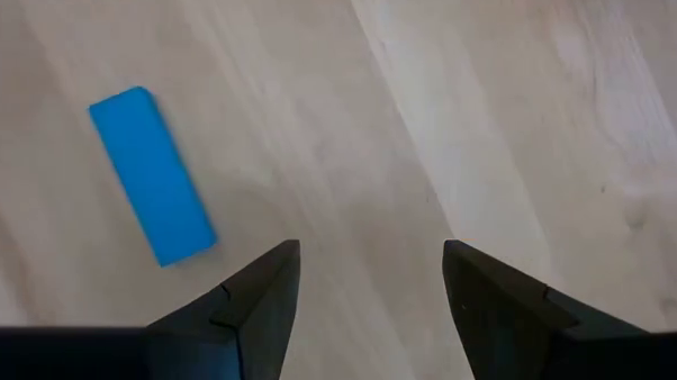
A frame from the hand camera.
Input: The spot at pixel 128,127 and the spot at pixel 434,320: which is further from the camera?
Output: spot at pixel 434,320
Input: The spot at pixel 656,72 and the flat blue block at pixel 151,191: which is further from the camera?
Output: spot at pixel 656,72
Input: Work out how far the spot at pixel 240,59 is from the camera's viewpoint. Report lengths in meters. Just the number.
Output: 0.173
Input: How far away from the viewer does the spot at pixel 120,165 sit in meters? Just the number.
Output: 0.157
